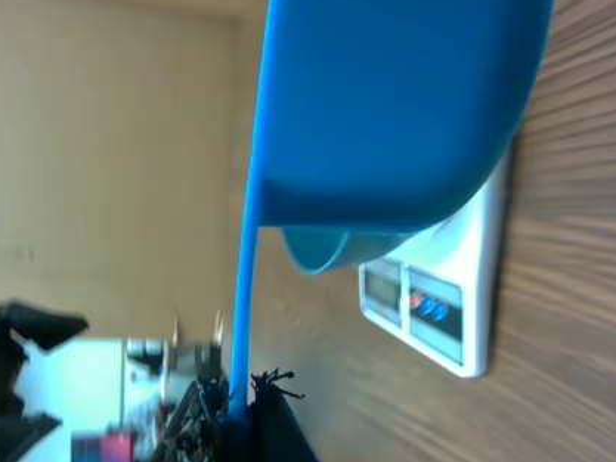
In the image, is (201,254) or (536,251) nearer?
(536,251)

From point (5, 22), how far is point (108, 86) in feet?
0.75

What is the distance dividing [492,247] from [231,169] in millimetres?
867

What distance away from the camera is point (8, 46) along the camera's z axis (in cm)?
89.0

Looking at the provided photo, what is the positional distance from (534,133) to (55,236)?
948mm

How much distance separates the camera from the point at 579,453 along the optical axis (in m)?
0.26

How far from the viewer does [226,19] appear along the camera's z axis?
1047 mm

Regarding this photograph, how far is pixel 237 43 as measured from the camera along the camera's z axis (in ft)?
3.55

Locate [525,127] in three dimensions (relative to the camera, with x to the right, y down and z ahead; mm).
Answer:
(130, -63, 308)

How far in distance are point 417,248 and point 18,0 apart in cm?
96.8

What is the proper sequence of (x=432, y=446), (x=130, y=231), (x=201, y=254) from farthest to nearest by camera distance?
(x=201, y=254) → (x=130, y=231) → (x=432, y=446)

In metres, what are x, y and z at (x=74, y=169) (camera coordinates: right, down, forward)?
(-0.498, -0.133, 0.968)

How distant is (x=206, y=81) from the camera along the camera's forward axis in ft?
3.50

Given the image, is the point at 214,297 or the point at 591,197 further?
the point at 214,297

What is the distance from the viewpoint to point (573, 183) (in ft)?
0.90

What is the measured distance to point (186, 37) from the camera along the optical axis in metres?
1.04

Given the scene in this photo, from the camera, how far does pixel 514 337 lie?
307mm

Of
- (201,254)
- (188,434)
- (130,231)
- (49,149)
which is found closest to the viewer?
(188,434)

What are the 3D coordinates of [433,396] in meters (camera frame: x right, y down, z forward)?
(0.094, 0.126, 0.379)

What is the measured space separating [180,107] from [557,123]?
905 millimetres

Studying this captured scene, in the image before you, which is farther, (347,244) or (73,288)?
(73,288)

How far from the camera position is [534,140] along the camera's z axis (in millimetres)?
300

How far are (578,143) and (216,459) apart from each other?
0.893 feet
